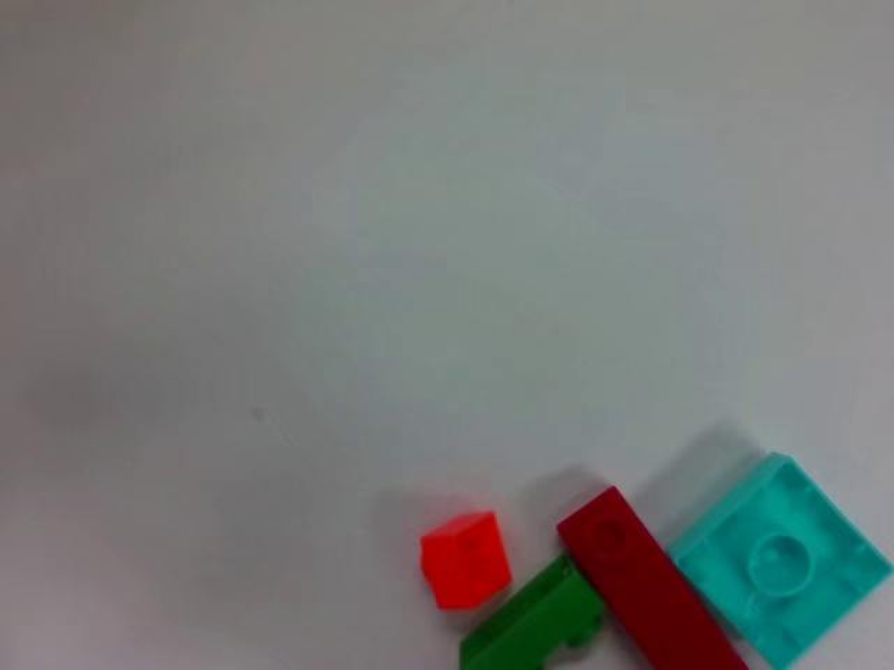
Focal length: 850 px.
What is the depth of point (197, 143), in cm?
19.0
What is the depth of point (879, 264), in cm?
18.3
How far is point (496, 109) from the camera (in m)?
0.19
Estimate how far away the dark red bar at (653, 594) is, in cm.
17.0
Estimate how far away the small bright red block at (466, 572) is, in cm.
17.0
